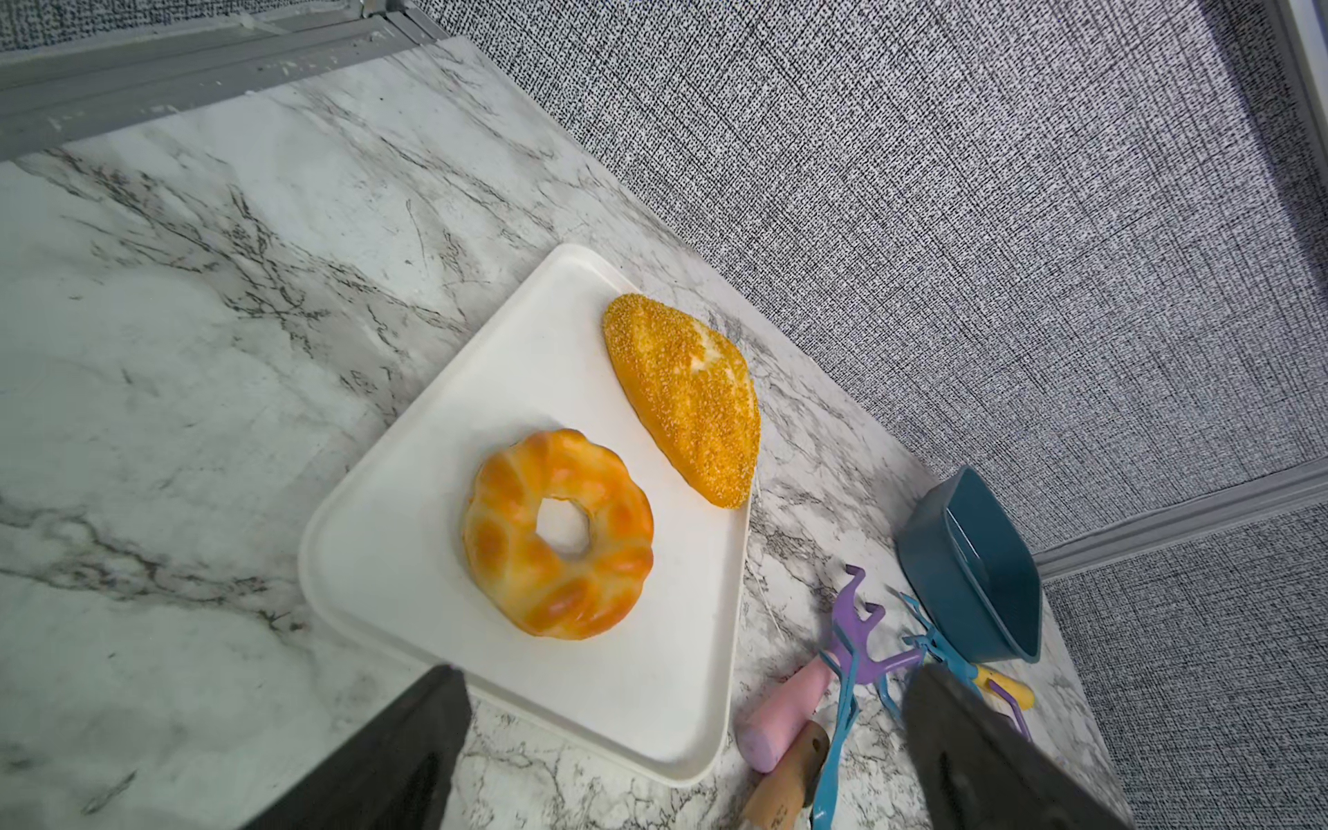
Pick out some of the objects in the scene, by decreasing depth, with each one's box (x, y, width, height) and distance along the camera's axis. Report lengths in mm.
1. teal plastic container: [896, 467, 146, 197]; 430 mm
2. blue plastic toy: [875, 591, 156, 148]; 430 mm
3. golden oval bread: [603, 294, 157, 214]; 319 mm
4. pink cylindrical object: [736, 656, 98, 117]; 256 mm
5. purple plastic toy: [735, 564, 190, 209]; 256 mm
6. blue plastic toy: [811, 625, 49, 205]; 254 mm
7. yellow cylindrical object: [742, 721, 88, 109]; 239 mm
8. golden oval bread: [463, 430, 191, 210]; 205 mm
9. white tray: [299, 244, 450, 542]; 194 mm

